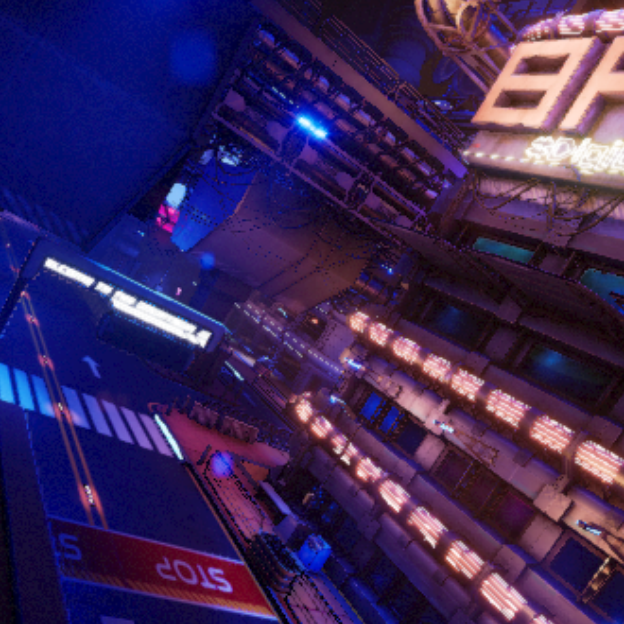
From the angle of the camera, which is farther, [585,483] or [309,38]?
[309,38]

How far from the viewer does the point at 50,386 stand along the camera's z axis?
25.2 meters

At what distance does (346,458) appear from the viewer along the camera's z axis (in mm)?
24262

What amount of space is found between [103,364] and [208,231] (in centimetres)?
1019

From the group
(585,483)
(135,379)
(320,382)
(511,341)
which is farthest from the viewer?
(320,382)

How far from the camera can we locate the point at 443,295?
85.2ft

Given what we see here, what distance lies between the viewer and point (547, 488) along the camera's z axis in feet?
62.8

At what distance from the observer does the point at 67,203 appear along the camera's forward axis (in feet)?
45.3

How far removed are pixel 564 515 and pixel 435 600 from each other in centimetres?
498

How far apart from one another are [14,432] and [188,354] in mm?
11585

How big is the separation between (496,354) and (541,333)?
6.10 ft

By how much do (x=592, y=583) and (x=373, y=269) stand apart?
28190 mm

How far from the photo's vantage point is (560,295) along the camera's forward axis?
19310mm

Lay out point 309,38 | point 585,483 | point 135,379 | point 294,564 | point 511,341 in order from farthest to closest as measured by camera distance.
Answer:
point 135,379 > point 309,38 > point 511,341 > point 294,564 > point 585,483

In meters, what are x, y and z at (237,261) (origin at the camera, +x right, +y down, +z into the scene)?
(-5.01, -3.12, 38.75)

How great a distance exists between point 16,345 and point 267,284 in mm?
17720

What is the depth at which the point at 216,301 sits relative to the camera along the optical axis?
133 ft

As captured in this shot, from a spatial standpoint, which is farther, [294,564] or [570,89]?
[570,89]

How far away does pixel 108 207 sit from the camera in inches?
549

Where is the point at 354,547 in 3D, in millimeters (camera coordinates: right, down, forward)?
(1523, 9264, 23720)

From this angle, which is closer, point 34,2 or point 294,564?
point 34,2

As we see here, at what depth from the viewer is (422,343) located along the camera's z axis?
25.2 m

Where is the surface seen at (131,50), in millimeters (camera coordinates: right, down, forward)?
(-3452, -4898, 11279)
